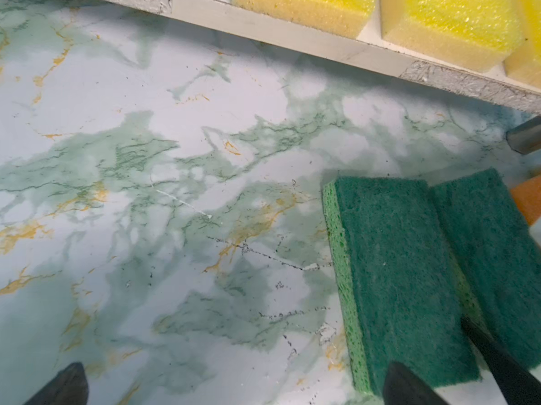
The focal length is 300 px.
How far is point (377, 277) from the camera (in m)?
0.176
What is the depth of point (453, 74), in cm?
18.0
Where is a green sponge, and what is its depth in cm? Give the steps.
Location: (388, 244)
Edge pixels: (338, 290), (451, 270)
Apparent size = √((451 - 338)² + (290 - 270)²) = 115 px
Actual size ≈ 7.3 cm
Depth = focal length × actual size / apparent size = 300 × 7.3 / 115 = 19.0 cm
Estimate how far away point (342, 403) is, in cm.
16.8
